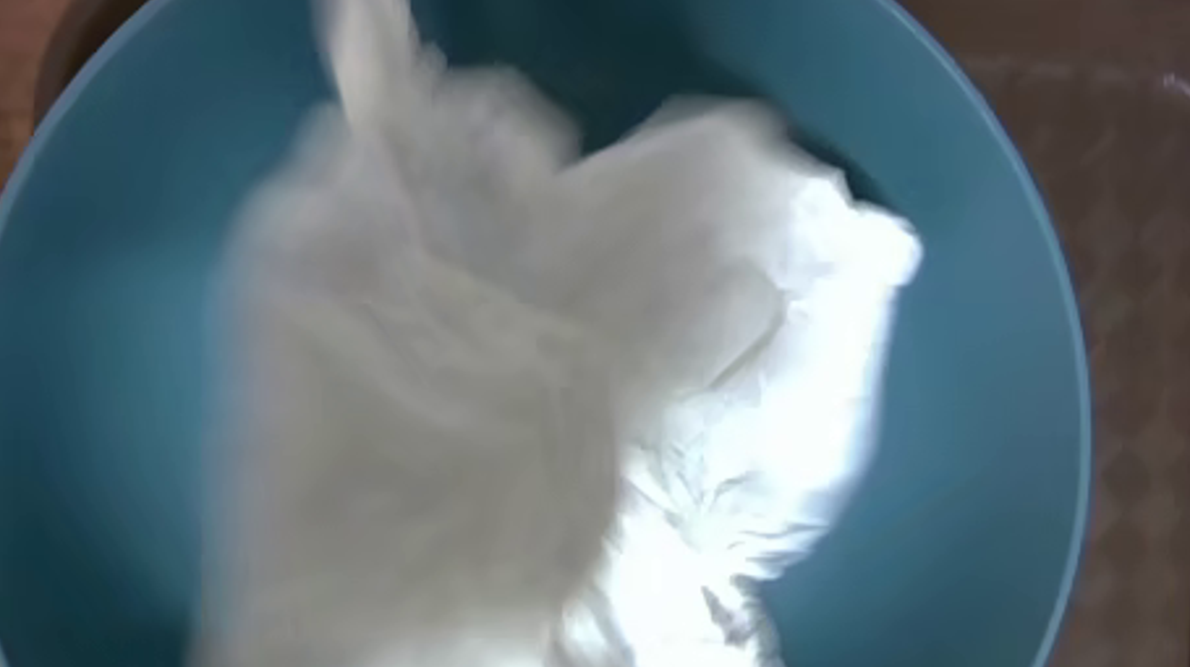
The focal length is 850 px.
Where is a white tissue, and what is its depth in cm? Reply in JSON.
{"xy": [563, 338], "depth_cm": 18.5}
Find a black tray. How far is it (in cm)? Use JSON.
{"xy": [1131, 71], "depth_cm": 20.8}
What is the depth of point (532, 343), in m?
0.185
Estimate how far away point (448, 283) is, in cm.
18.4
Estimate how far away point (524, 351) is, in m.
0.185
